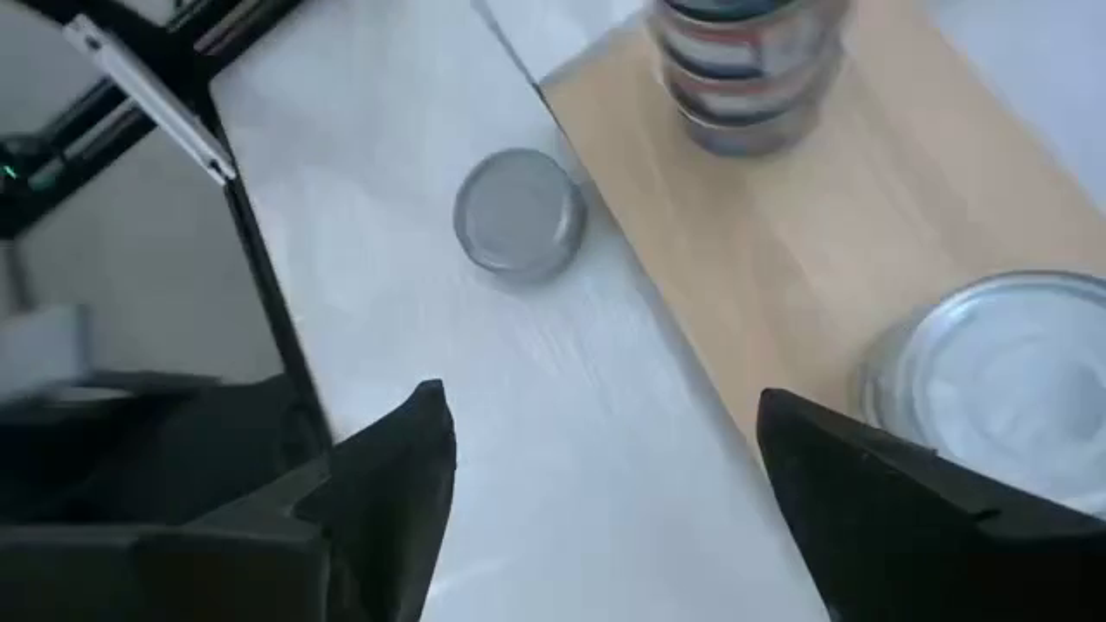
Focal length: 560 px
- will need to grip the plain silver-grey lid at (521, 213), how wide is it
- The plain silver-grey lid at (521, 213): about 8.8 cm.
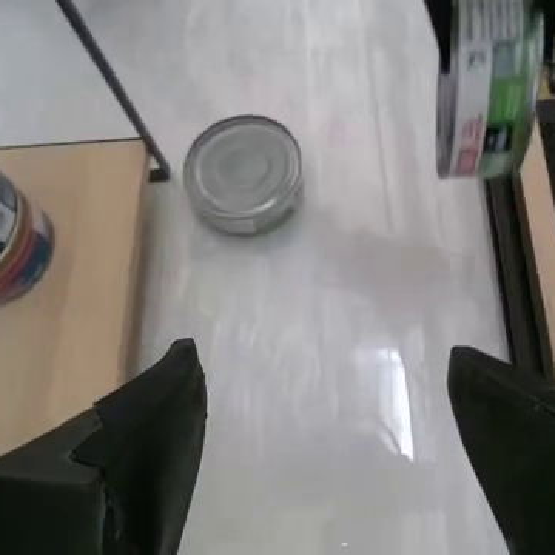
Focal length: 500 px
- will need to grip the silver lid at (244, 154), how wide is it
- The silver lid at (244, 154): about 8.6 cm.
